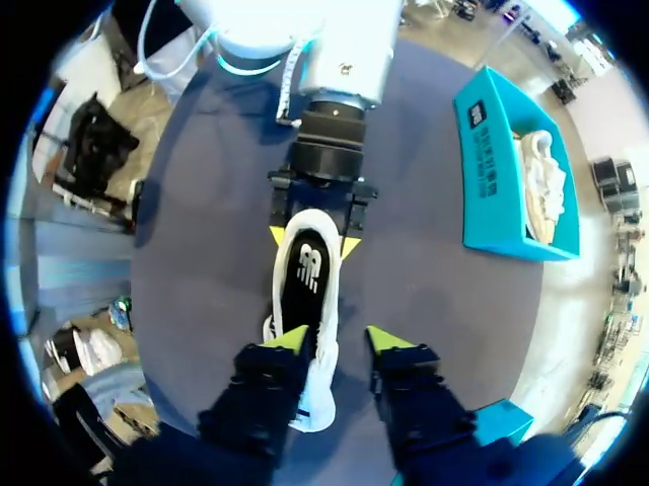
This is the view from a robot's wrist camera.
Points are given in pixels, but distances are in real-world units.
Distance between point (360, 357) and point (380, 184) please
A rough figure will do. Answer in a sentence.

A straight line from point (360, 357) to point (380, 184) would be 29 cm long.

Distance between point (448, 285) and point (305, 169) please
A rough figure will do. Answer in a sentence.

A straight line from point (448, 285) to point (305, 169) would be 30 cm long.

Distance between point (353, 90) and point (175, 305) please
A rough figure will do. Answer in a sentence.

A straight line from point (353, 90) to point (175, 305) would be 42 cm long.

